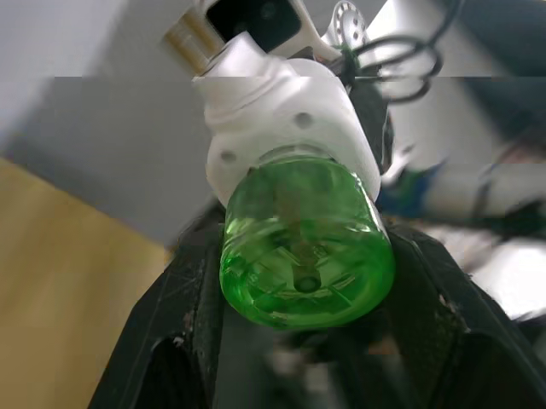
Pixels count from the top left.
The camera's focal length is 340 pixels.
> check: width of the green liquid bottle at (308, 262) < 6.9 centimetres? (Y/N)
Y
